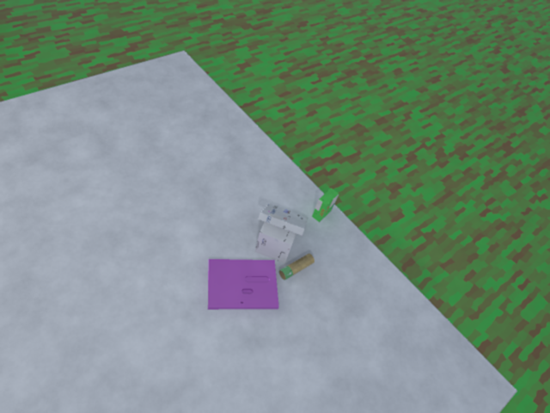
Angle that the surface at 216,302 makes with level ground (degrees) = 2
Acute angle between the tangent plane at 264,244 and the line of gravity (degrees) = 0
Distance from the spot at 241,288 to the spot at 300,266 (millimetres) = 117
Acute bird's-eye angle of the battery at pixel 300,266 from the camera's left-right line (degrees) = 36
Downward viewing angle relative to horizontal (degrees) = 51
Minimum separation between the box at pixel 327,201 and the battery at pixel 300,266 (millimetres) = 90
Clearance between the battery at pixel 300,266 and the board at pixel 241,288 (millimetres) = 6
